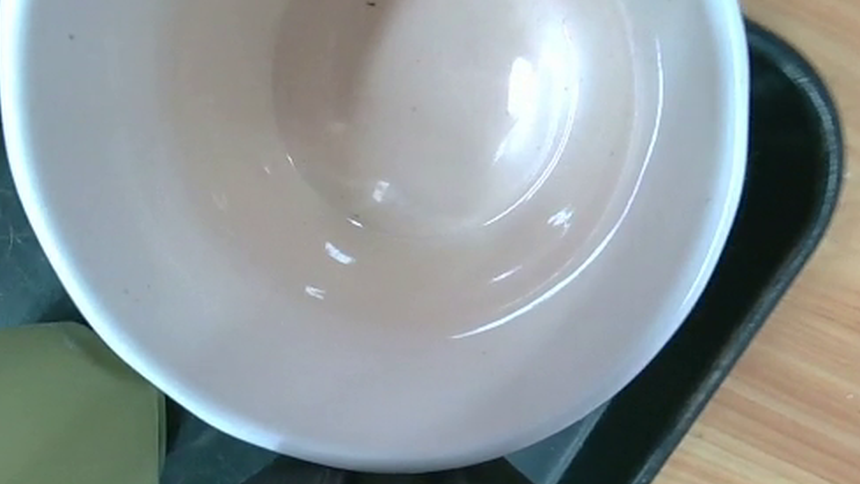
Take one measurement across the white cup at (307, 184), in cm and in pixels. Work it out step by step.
Real span ≈ 8.7 cm
Endpoints: (18, 184), (741, 184)
Apparent span = 741 − 18 = 723 px
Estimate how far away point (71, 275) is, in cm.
8.6
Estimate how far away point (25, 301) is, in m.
0.217
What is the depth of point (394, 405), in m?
0.102
